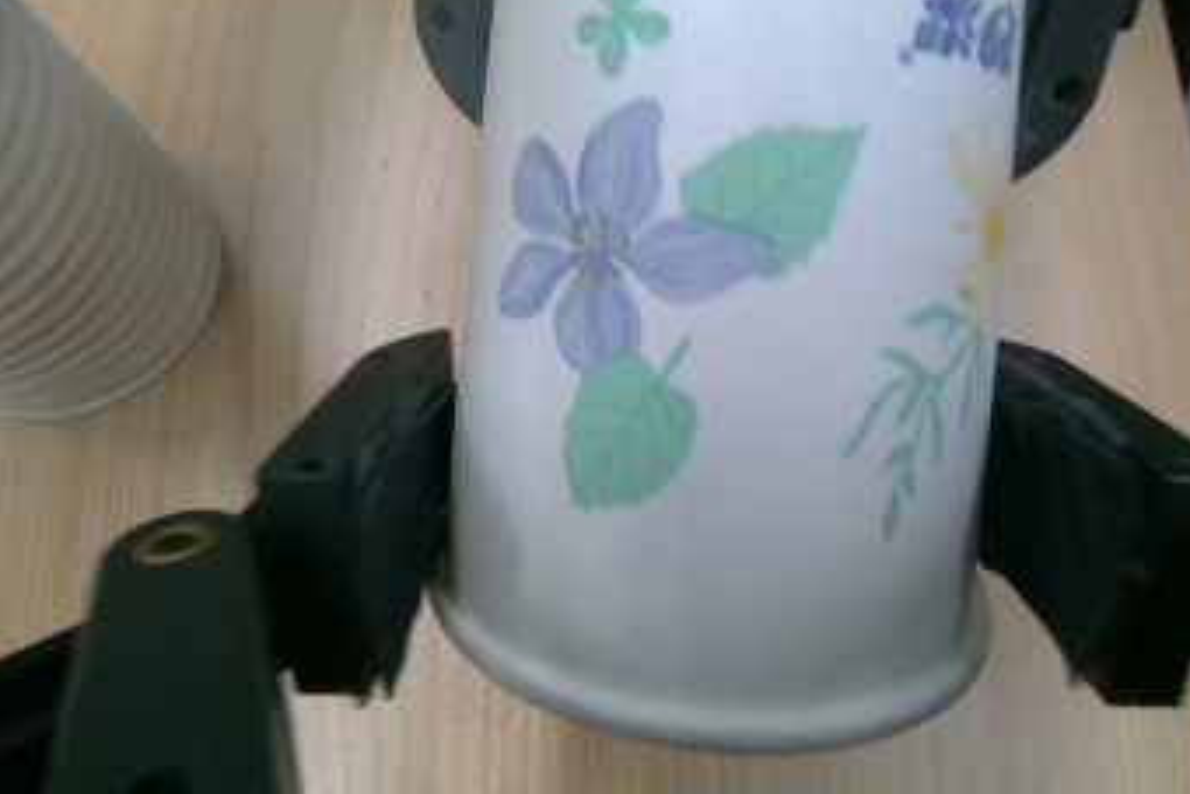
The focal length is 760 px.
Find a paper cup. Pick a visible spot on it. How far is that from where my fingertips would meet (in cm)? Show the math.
Where the fingertips would meet: pixel (693, 388), depth ~ 11.2 cm
Paper cup: pixel (705, 585), depth ~ 7.0 cm
Forward = object depth - fingertip depth = 7.0 - 11.2 = -4.2 cm
Right of the fingertips ~ -0.3 cm
Down from the fingertips ~ 1.8 cm
Straight-line distance = sqrt(forward**2 + right**2 + down**2) = sqrt((-4.2)**2 + (-0.3)**2 + 1.8**2) = 4.6 cm
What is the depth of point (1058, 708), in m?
0.169
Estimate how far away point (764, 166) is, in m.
0.065
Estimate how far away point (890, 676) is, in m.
0.075
